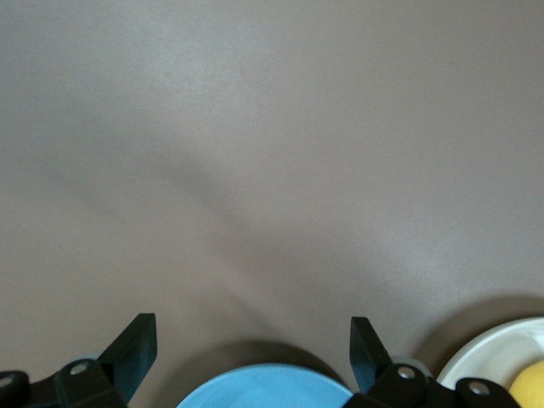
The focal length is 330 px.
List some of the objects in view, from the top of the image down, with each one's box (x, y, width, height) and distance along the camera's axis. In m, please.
white bowl: [437, 317, 107, 72], 0.282 m
blue plate: [178, 364, 175, 44], 0.284 m

